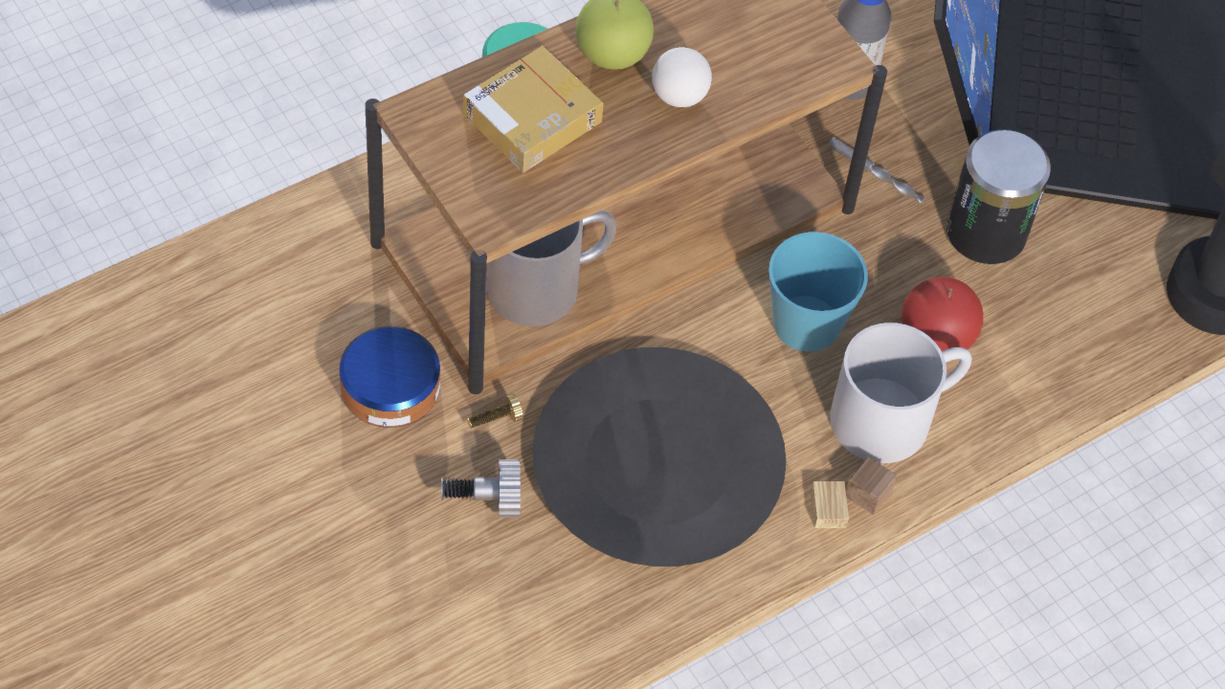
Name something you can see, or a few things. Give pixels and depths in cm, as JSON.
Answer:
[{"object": "can", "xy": [997, 196], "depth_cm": 212.5}, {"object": "box", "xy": [532, 108], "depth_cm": 199.5}]

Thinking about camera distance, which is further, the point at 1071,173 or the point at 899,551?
the point at 899,551

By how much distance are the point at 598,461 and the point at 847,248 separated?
28.5 centimetres

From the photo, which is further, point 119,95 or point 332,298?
point 119,95

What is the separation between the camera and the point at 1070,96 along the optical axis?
90.89 inches

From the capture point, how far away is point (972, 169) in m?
2.133

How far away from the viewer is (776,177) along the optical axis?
2234 millimetres

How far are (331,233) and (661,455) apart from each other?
0.366m

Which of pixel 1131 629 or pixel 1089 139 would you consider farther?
pixel 1131 629

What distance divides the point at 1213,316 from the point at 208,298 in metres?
0.880

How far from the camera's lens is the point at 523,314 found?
6.942 ft

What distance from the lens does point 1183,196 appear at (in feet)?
7.392

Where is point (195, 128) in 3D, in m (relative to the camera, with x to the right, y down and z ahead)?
(-0.535, -0.277, 3.157)

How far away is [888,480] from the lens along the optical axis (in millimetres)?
2051

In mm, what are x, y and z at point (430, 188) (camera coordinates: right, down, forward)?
(-147, -125, 1982)

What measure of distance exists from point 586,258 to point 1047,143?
460 millimetres

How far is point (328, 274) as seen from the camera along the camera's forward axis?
216.5cm

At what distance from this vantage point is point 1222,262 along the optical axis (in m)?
2.132
